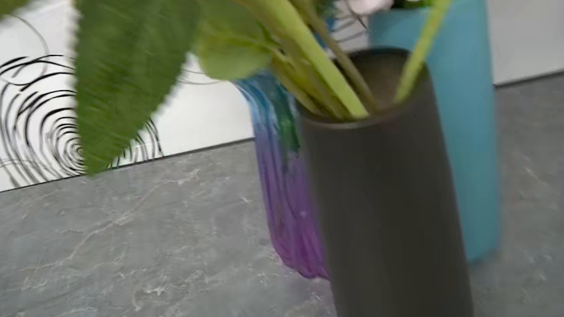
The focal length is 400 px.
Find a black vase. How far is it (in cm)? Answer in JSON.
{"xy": [379, 171], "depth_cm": 19.9}
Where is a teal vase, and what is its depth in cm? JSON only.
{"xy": [459, 59], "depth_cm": 25.2}
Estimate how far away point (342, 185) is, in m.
0.209
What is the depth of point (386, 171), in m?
0.200
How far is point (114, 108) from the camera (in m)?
0.102
